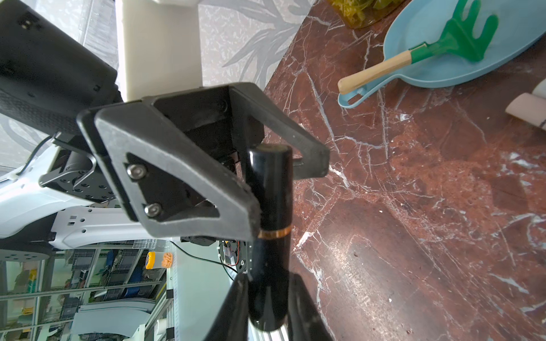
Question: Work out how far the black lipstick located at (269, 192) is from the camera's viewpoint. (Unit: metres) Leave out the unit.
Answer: 0.071

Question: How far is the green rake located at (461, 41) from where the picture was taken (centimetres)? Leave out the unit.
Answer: 22.2

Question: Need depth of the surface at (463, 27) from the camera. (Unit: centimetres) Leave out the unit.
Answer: 22.1

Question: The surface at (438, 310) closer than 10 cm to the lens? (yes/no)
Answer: No

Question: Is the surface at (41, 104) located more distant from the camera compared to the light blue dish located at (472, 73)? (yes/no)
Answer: No

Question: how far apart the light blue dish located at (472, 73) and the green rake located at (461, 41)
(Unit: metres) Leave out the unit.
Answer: 0.050

